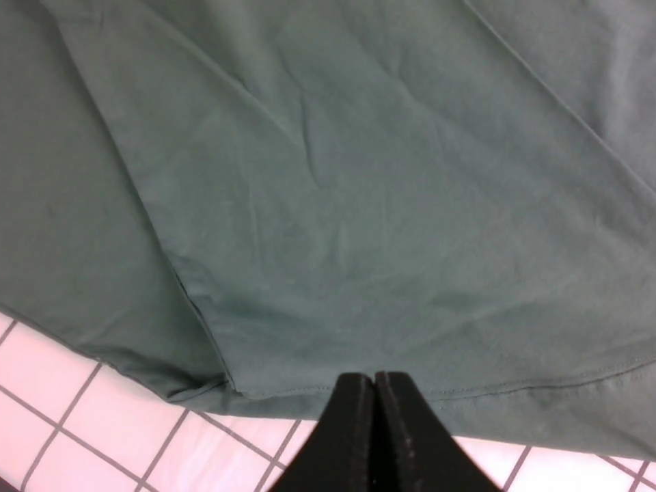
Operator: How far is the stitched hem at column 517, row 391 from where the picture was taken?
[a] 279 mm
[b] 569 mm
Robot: a
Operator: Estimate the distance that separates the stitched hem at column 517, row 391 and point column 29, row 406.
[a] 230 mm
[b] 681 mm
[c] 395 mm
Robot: a
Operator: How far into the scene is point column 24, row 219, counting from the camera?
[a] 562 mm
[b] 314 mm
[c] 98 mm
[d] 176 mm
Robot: b
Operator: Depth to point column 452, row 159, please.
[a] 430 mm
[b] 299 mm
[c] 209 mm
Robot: b
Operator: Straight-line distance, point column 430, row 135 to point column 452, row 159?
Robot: 16 mm.
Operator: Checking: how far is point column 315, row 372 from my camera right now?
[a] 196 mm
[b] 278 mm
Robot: b
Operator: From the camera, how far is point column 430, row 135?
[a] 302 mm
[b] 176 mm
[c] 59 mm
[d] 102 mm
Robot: a
